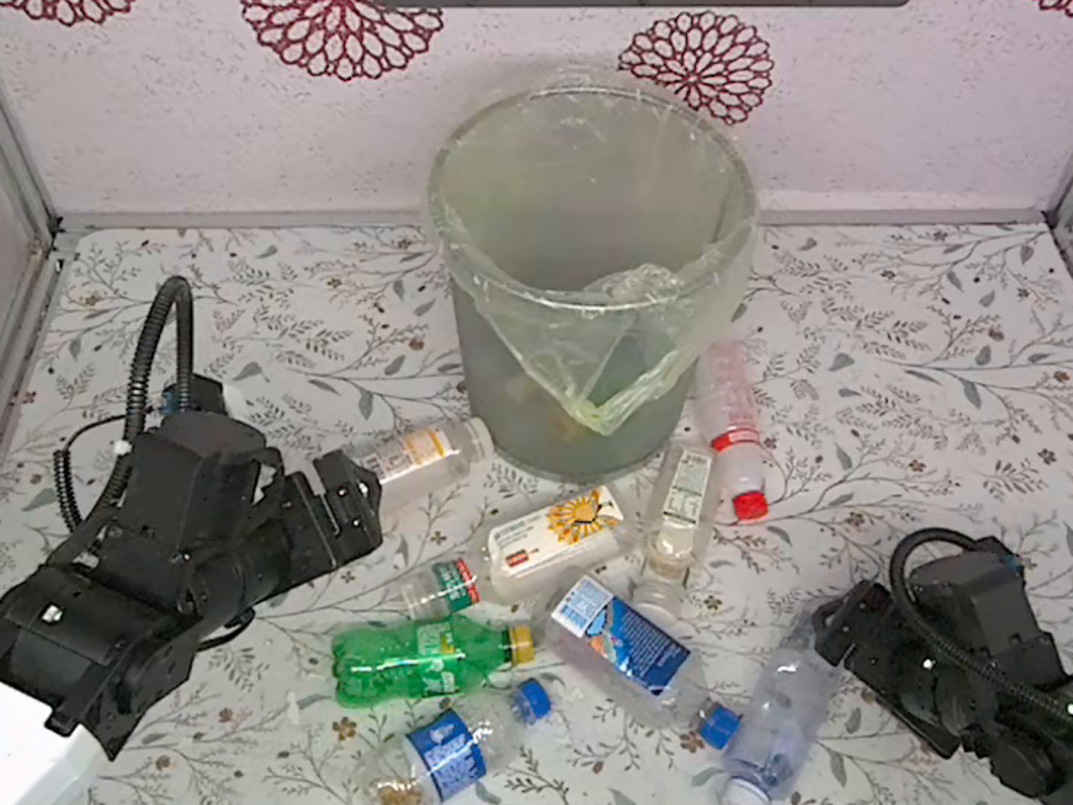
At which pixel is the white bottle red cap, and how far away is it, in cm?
(727, 390), 102.0 cm
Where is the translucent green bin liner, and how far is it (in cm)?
(629, 211), 97.0 cm
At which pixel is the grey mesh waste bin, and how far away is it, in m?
(593, 262), 0.809 m
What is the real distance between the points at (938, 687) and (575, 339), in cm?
33.7
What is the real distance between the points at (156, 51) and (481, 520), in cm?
57.7
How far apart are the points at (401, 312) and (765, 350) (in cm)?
38.4
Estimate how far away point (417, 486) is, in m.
0.995
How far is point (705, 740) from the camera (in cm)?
84.6
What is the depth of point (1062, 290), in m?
1.180
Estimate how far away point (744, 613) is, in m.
0.934
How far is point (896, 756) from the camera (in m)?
0.859
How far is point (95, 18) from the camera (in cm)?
108.0
